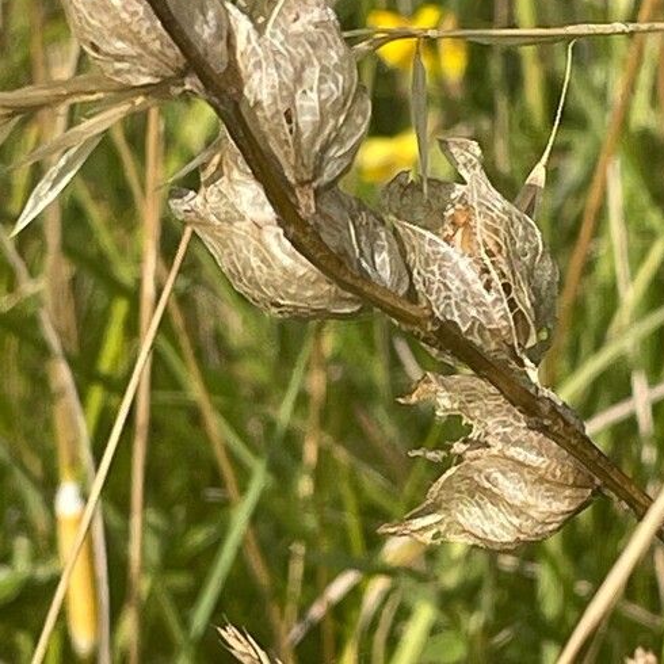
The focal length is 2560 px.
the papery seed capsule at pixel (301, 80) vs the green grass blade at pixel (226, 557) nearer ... papery seed capsule
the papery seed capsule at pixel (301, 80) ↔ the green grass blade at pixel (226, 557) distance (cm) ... 9.3
